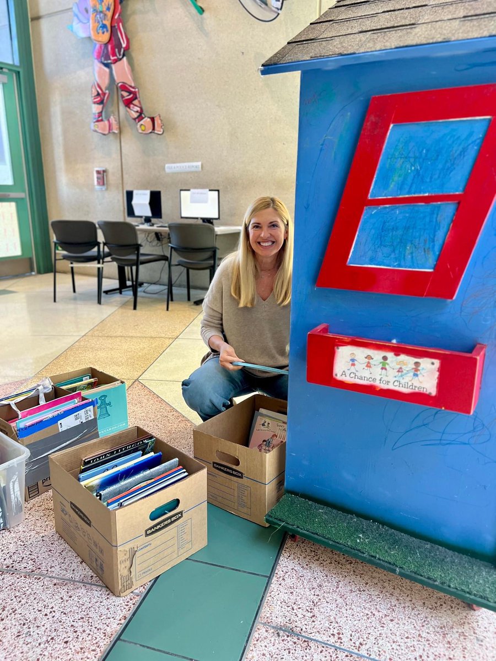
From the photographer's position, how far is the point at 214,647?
112 cm

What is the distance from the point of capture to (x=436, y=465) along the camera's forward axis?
1223 mm

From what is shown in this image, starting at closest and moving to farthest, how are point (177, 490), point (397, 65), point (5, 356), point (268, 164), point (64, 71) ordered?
point (397, 65), point (177, 490), point (5, 356), point (268, 164), point (64, 71)

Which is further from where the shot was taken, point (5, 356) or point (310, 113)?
point (5, 356)

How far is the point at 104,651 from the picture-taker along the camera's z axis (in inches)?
43.8

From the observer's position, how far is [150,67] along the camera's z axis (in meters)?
5.48

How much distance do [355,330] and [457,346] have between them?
252 millimetres

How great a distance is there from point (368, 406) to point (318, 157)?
680 mm

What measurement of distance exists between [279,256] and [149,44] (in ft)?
15.9

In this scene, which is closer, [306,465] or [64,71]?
[306,465]

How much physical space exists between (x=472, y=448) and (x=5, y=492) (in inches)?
55.6

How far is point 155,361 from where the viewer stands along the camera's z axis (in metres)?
3.22

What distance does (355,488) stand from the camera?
53.7 inches

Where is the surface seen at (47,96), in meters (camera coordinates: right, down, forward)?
(-2.75, -3.22, 6.39)

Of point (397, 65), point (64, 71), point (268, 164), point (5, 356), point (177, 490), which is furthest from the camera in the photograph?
point (64, 71)

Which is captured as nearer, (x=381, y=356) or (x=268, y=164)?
(x=381, y=356)

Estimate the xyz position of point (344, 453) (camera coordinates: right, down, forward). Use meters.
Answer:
(0.28, 0.36, 1.36)

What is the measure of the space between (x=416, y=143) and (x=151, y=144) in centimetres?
523

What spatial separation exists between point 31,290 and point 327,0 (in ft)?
14.8

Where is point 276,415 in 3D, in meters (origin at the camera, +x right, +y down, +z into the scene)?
(0.11, 0.33, 1.80)

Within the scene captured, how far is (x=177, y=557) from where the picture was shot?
1.38 metres

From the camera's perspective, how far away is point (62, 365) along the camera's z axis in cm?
313

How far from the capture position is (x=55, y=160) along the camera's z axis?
6562 millimetres
